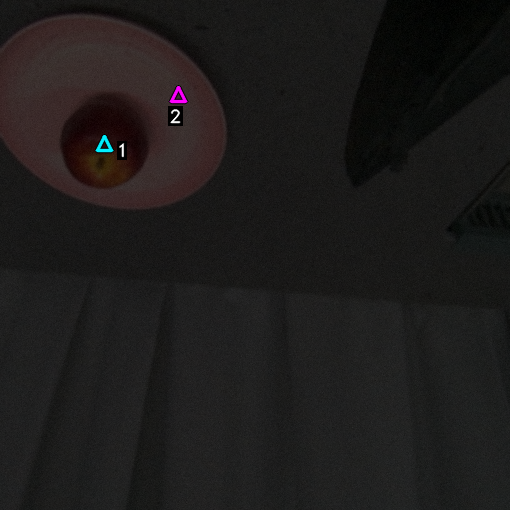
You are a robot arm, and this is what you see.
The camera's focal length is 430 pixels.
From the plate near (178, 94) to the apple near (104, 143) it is 8.8 cm.
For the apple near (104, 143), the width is 8.1 cm.
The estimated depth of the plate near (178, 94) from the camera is 40.5 cm.
